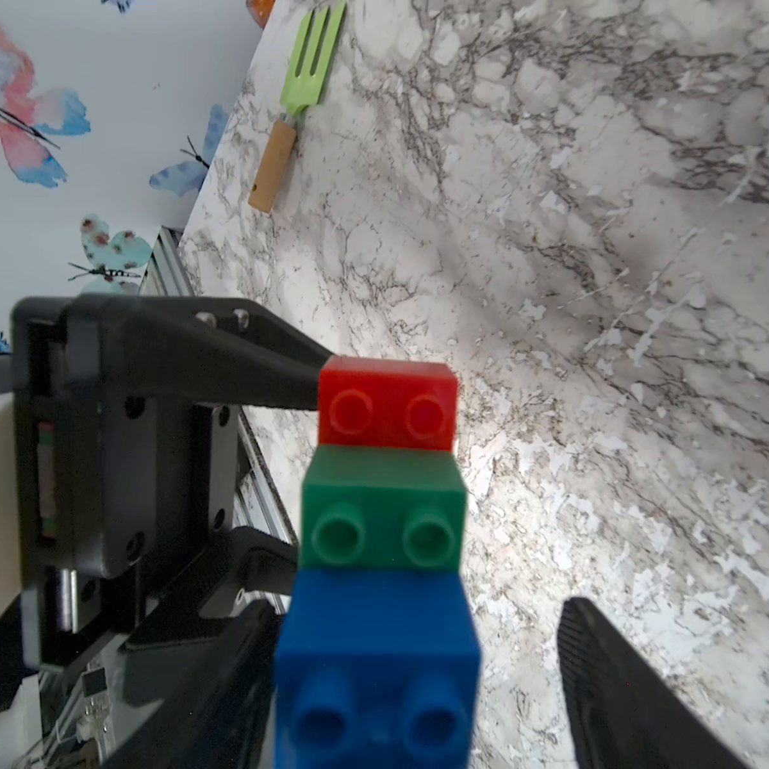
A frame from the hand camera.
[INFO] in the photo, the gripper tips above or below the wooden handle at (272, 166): below
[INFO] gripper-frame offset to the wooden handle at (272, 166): 134 millimetres left, 75 millimetres up, 402 millimetres forward
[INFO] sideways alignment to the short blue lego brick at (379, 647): 4 millimetres left
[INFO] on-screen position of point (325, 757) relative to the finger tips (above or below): below
